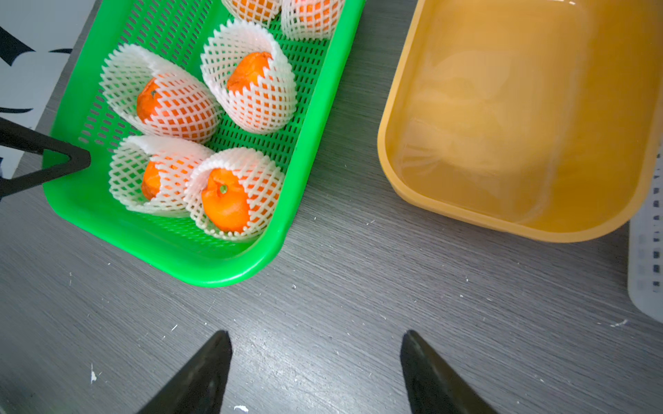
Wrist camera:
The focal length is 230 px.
Estimate the orange at pixel x=226, y=199's real width, not how big it looks in the image.
1. 2.9 cm
2. 5.0 cm
Answer: 2
Can you tell how far the orange at pixel x=226, y=199 is from the camera?
1. 38.4 cm
2. 76.7 cm
3. 9.6 cm
4. 19.2 cm
Answer: 4
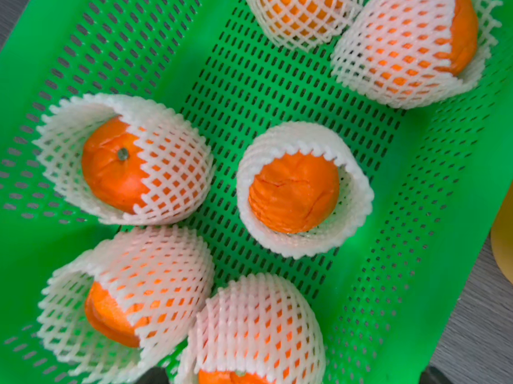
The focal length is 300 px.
Can you tell how far the green basket at pixel x=137, y=21 is from the camera?
1. 20.9 cm
2. 34.5 cm
Answer: 1
